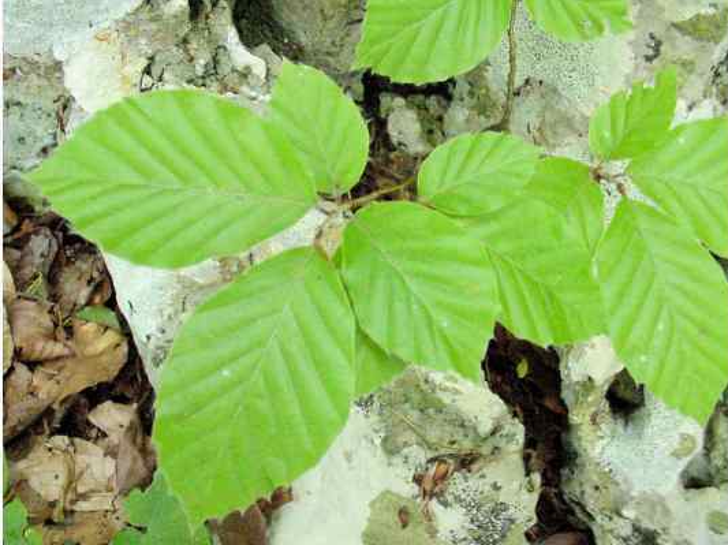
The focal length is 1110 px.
In this image, the depth of the point at (568,290) is roughly 29.4 cm.
The light green new leaf at pixel (176,178) appears at a camera distance of 27.5 cm.
The distance from the camera to the point at (25,392) comes out to 30.5 cm.
The point at (129,441) sits 30.9 cm from the camera.
distance from the light green new leaf at pixel (176,178) to the point at (269,332) is roughly 4.5 cm
The direct distance between the point at (568,290) and the point at (25,392) works out to 15.0 cm.
The camera sees the point at (269,332) at a depth of 27.4 cm.
